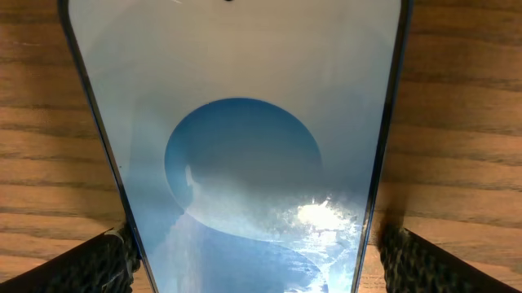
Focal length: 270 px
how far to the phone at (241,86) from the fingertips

5.6 cm

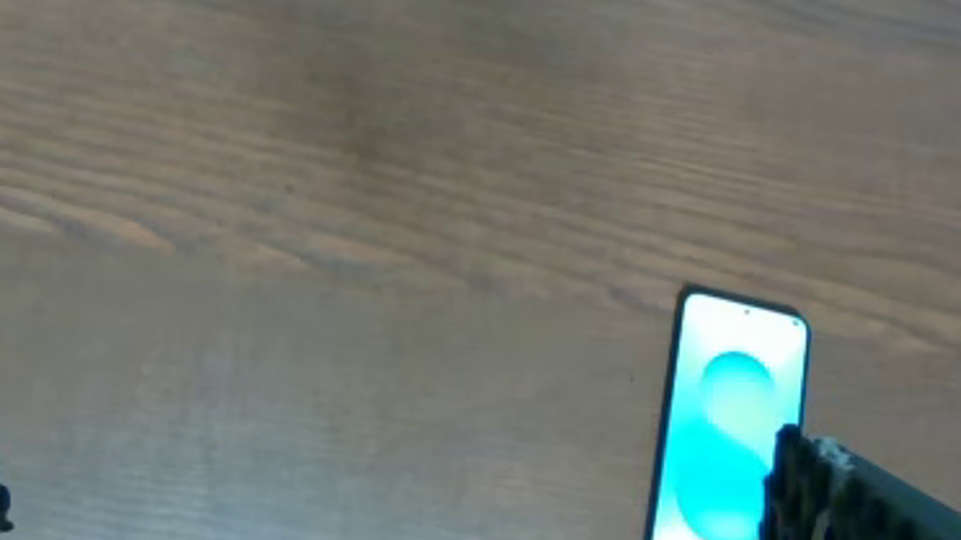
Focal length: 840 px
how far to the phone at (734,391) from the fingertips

41.2 cm

